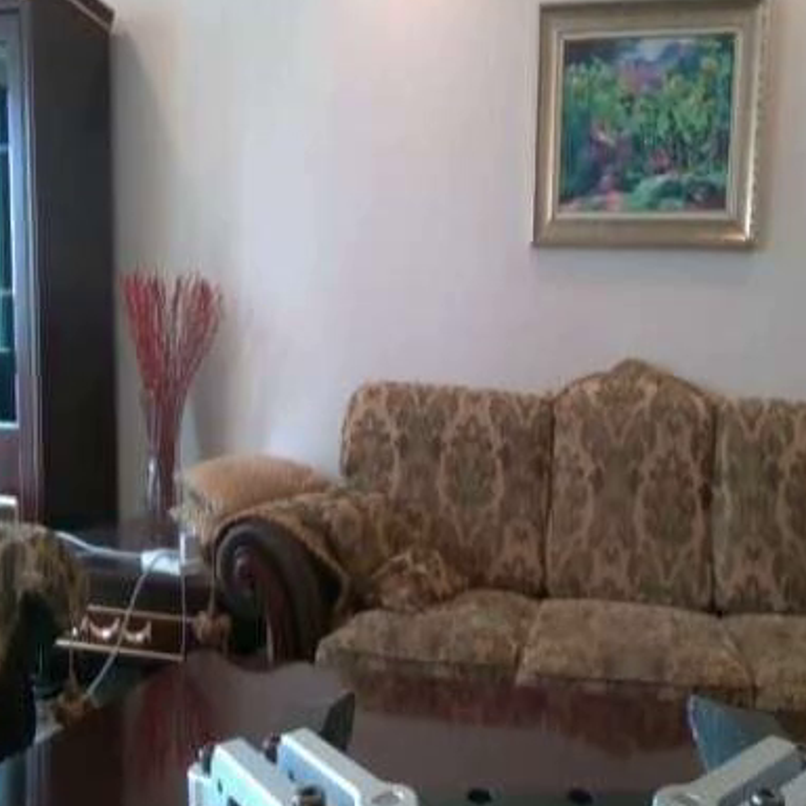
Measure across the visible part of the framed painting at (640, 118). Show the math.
Real span ≈ 78.1 cm
Opposite edges: (539, 116), (759, 122)
Span in pixels = √((759 - 539)² + (122 - 116)²) = 220 px
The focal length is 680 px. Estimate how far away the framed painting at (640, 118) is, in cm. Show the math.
Distance = focal length × real span / span in pixels = 680 × 78.1 / 220 = 241.4 cm
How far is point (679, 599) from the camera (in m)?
2.183
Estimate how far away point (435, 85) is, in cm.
262.8
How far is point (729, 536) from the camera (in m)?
2.176
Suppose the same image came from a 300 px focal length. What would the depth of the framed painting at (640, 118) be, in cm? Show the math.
Distance = focal length × real span / span in pixels = 300 × 78.1 / 220 = 106.5 cm
